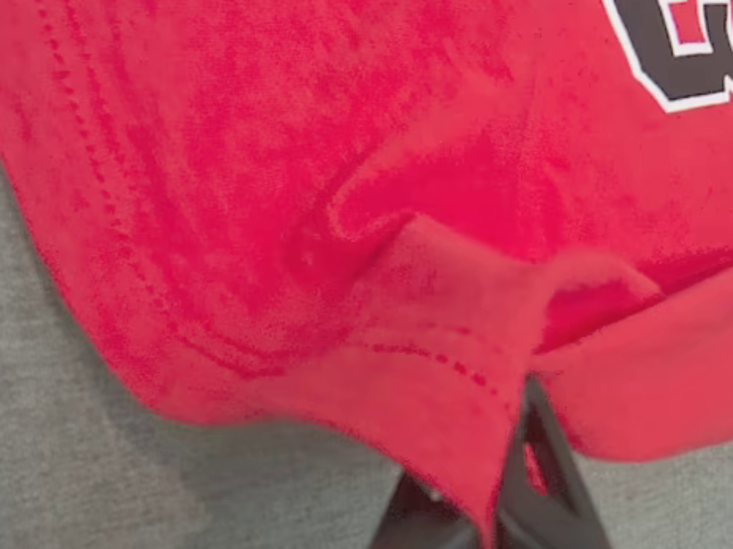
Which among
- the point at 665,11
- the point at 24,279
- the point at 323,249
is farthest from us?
the point at 665,11

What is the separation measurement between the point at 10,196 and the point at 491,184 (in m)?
0.089

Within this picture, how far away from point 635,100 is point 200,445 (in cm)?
13.3

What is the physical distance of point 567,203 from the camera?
177 millimetres

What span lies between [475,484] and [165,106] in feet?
0.277

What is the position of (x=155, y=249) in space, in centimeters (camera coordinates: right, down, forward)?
(-3.3, -0.4, 13.1)

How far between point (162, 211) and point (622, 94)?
0.116m

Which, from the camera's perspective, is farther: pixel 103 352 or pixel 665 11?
pixel 665 11

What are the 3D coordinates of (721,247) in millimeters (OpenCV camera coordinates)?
(98, -8, 206)

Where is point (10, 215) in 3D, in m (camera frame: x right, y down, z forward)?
(-0.052, -0.008, 0.123)

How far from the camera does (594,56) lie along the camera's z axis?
184 millimetres

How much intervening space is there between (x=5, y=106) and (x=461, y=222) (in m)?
0.083

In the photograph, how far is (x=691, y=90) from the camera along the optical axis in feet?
0.658

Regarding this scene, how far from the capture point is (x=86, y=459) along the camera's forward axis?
0.124m

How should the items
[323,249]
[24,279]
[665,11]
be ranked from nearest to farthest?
[24,279], [323,249], [665,11]

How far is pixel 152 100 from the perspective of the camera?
134 millimetres

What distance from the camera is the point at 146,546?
0.128 meters

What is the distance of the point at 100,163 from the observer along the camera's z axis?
128 mm

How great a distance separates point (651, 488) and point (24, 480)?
14.3cm

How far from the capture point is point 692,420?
0.181m

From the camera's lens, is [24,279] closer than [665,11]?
Yes

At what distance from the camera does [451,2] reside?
161mm
